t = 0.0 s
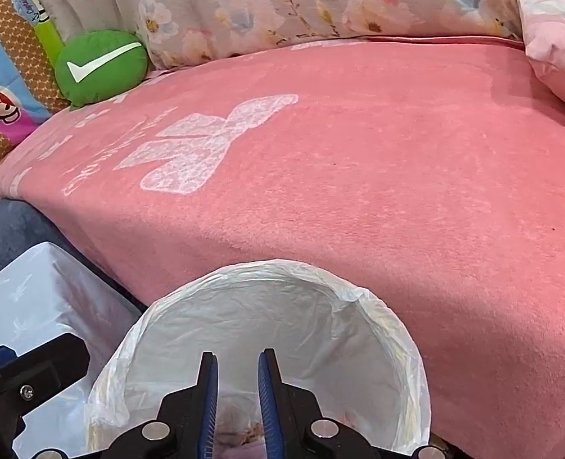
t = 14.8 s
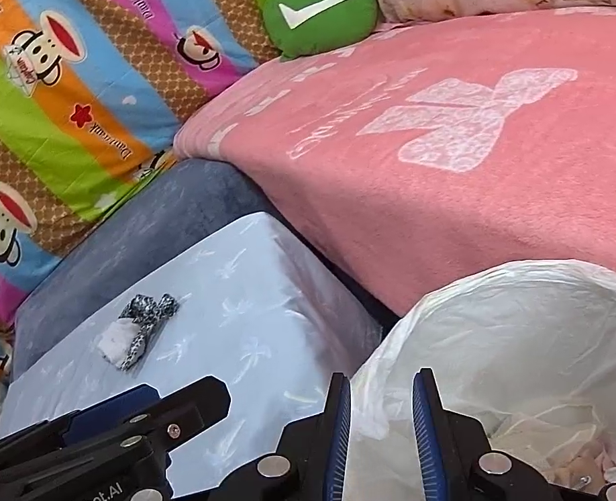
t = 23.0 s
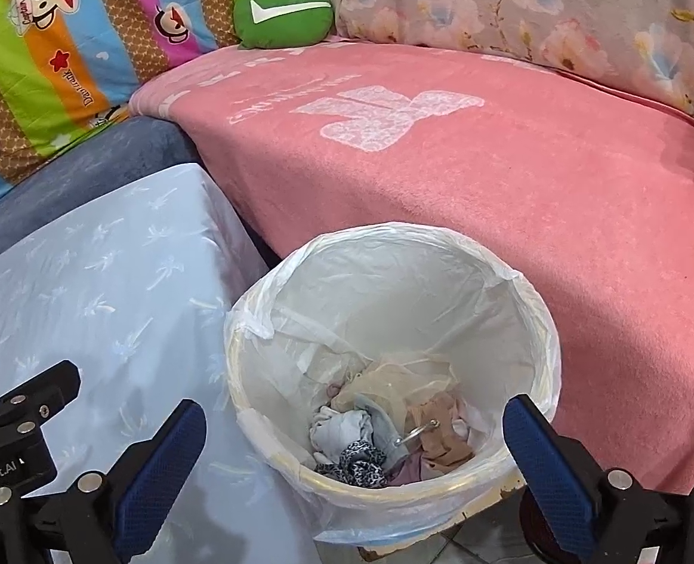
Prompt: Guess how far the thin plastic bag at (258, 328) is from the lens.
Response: 11.2in

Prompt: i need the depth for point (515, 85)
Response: 23.1in

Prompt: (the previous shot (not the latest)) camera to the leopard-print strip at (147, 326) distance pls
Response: 19.1in

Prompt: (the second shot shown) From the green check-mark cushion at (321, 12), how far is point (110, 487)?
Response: 50.7in

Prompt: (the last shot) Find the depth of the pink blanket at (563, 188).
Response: 13.3in

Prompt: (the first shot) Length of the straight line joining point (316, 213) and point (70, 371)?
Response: 9.4in

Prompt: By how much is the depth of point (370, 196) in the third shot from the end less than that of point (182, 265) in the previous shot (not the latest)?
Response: 11.8in

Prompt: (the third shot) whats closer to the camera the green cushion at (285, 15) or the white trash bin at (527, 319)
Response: the white trash bin

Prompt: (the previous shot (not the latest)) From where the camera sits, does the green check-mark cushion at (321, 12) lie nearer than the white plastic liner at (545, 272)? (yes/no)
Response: no

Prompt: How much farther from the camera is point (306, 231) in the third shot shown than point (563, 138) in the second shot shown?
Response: 7.1in

